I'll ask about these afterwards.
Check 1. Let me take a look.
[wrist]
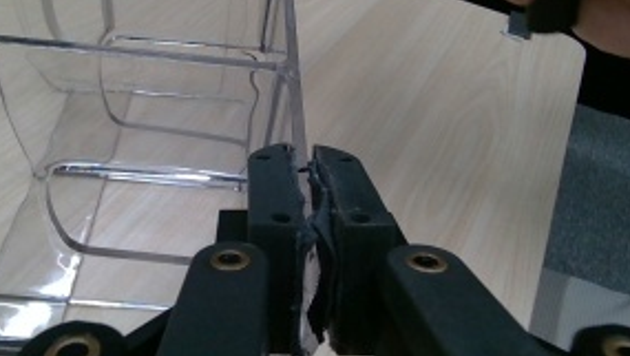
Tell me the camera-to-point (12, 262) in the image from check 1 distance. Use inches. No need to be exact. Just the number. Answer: 9
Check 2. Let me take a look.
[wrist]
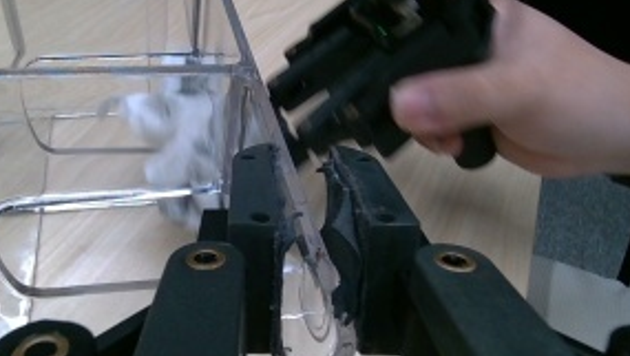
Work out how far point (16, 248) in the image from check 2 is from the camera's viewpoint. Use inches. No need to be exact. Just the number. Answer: 9
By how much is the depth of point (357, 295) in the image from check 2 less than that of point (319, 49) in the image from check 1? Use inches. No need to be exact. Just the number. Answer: 12
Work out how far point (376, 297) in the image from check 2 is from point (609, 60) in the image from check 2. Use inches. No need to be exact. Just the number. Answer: 7
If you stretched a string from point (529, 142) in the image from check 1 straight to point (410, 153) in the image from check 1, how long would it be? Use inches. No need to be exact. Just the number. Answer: 4
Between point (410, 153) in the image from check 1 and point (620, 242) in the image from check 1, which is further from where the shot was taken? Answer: point (620, 242) in the image from check 1
